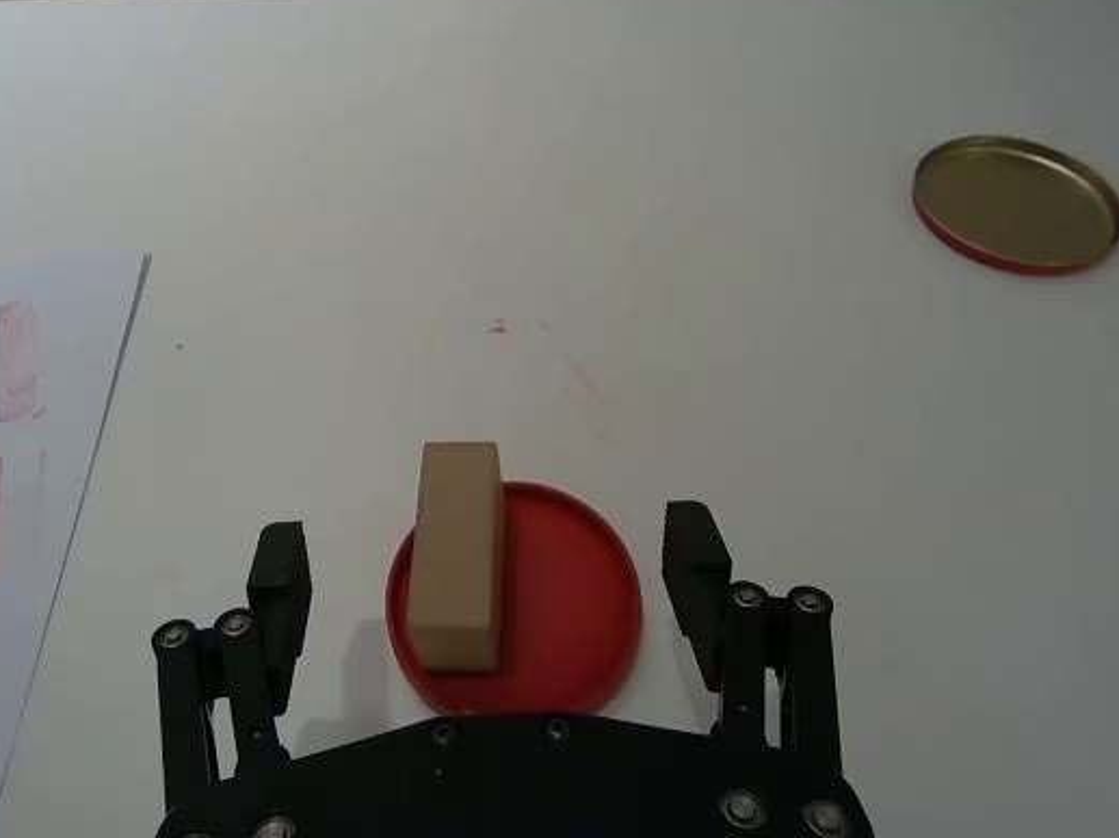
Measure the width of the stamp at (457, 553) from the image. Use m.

Looks like 0.020 meters.

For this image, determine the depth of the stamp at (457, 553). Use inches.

Approximately 7.4 inches.

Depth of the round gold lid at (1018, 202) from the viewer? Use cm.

Its depth is about 28.3 centimeters.

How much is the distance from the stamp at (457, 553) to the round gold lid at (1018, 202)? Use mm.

I get 228 millimeters.

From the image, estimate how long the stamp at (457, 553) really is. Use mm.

Somewhere around 53 millimeters.

